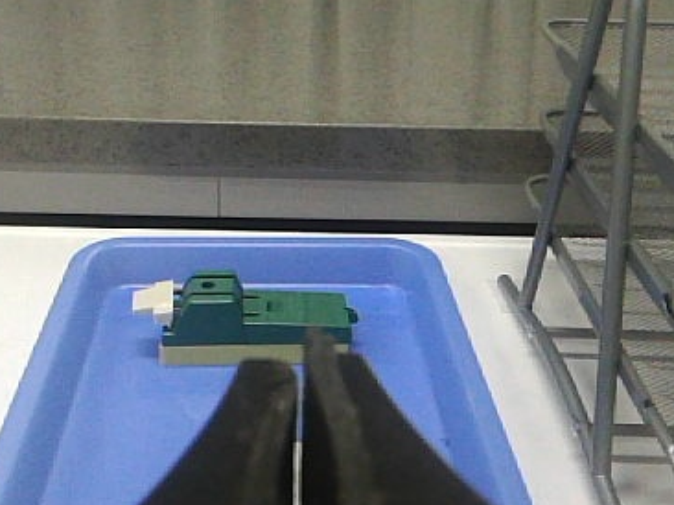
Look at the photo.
Q: does the spot at pixel column 291, row 181 exceed 1 meter in distance from the camera
True or false?
A: false
Q: how much deeper in the frame is the spot at pixel column 418, row 176 than the spot at pixel column 326, row 422
Give it in meters. No need to be exact. Reply in plain English.
A: The front-to-back separation from the spot at pixel column 326, row 422 back to the spot at pixel column 418, row 176 is 0.63 meters.
Q: Q: distance between the spot at pixel column 291, row 181 and the spot at pixel column 0, row 144, in meters? No need to be exact. Reply in plain English.
A: A straight line from the spot at pixel column 291, row 181 to the spot at pixel column 0, row 144 would be 0.23 meters long.
